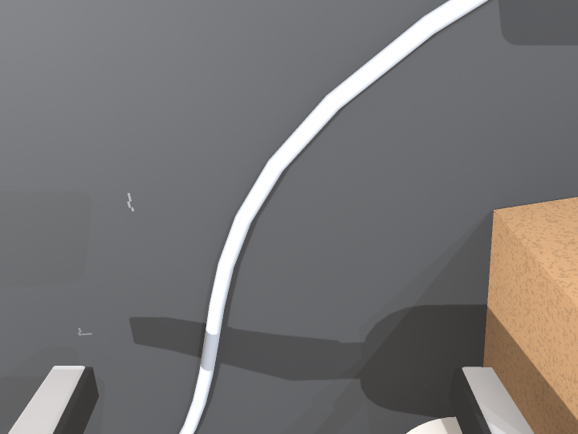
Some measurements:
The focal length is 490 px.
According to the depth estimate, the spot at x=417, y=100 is 5.3 inches from the camera.
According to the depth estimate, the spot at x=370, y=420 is 7.9 inches from the camera.
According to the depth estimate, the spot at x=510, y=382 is 6.3 inches from the camera.
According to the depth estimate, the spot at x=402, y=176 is 5.7 inches from the camera.
